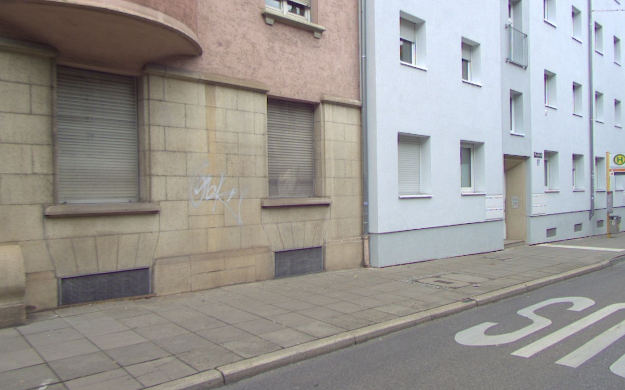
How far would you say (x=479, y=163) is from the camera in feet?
44.7

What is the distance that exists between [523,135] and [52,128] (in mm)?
13681

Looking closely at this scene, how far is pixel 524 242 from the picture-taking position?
15526mm

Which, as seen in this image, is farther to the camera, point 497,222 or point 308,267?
point 497,222

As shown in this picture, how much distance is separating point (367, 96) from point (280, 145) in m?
2.40

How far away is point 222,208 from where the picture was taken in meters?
7.72

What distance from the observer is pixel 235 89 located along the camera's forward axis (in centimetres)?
791

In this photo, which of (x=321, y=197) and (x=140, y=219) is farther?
(x=321, y=197)

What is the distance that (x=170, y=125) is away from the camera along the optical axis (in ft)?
23.1

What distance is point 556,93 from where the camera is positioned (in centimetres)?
1742

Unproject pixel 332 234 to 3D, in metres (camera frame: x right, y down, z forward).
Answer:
(0.41, 0.78, 9.58)

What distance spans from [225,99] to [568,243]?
13.0 m

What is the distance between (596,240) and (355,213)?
11281 millimetres

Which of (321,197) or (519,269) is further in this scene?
(519,269)

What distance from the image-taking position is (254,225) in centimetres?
817

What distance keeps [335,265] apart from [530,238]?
906cm

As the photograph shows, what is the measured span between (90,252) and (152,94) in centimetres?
242

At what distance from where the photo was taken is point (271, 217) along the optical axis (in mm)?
8466

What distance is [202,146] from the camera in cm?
747

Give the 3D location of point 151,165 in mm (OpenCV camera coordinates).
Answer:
(-2427, -434, 6822)

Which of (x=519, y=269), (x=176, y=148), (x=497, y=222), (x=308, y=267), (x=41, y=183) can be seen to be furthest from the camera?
(x=497, y=222)

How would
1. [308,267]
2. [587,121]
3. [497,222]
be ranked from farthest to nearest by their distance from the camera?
[587,121]
[497,222]
[308,267]

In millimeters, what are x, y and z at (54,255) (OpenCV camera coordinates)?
(-3381, 766, 5844)
